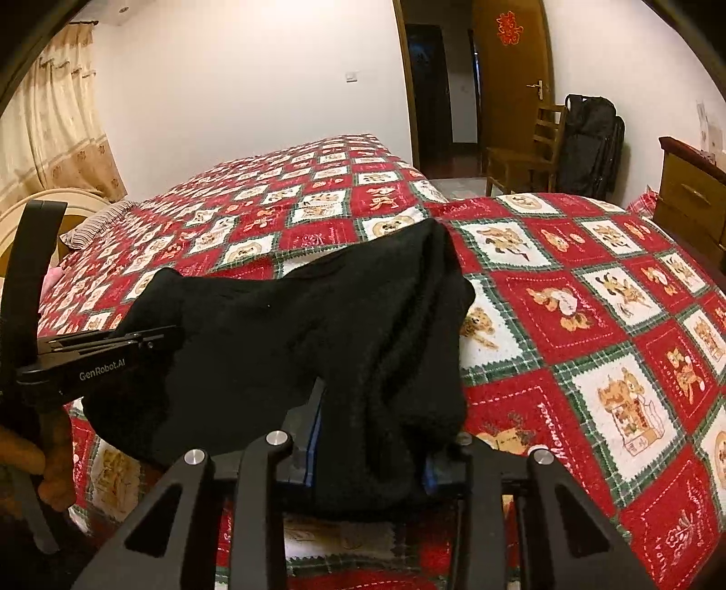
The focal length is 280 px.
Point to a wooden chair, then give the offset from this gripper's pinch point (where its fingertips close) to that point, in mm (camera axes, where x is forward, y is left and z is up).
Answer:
(522, 159), offset (1259, -1003, 1021)

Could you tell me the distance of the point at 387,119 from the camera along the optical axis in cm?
194.9

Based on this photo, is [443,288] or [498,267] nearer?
[443,288]

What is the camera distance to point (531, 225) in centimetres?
27.2

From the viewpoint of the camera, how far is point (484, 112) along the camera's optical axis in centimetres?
201.9

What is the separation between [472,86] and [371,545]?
15.433 ft

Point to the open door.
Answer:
(513, 68)

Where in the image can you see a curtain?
(50, 118)

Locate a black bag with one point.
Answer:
[590, 145]

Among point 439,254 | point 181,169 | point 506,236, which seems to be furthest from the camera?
point 181,169

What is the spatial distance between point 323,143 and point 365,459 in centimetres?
118.9

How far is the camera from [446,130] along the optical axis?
330.2 centimetres

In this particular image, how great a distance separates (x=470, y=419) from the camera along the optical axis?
0.12 m

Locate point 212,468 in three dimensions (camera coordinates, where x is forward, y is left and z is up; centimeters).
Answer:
(6.2, 4.4, -4.4)

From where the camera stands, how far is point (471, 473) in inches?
2.40

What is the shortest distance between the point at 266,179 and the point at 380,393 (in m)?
0.78

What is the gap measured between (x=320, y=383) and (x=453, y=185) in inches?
102.51

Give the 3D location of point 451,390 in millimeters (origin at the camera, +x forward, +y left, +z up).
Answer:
(96, -31, -29)

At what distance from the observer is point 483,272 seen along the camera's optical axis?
0.680ft

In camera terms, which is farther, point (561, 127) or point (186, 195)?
point (561, 127)

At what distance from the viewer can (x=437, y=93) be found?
2913 millimetres
